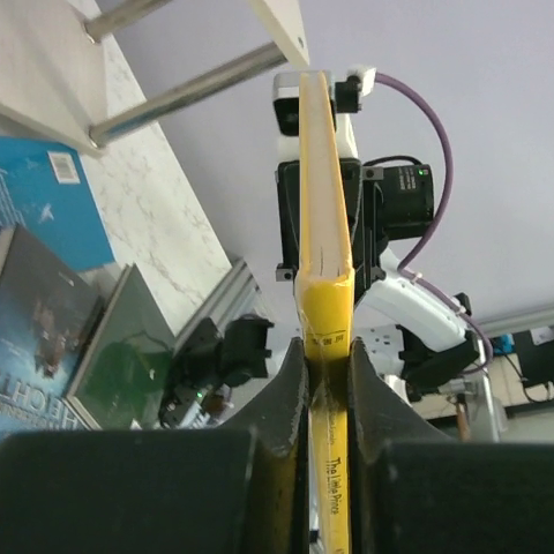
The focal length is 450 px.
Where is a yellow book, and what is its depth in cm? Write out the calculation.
Position in the image: (324, 279)
Edges: (299, 313), (352, 313)
Span in pixels = 352 - 299 = 53 px
True span ≈ 1.2 cm
Depth = focal length · true span / span in pixels = 450 · 1.2 / 53 = 10.2 cm
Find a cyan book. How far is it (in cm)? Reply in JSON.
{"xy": [22, 181], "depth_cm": 46.3}
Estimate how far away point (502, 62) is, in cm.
70.5
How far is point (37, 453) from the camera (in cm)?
3.3
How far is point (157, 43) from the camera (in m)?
0.754
